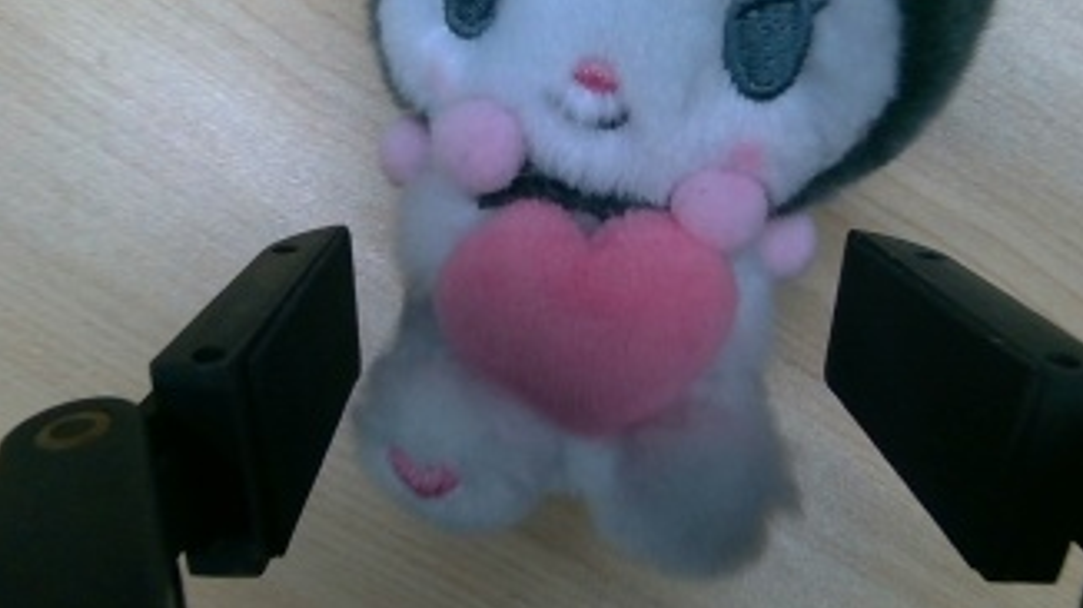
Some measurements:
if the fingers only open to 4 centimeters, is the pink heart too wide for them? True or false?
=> false
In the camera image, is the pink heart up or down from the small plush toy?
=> down
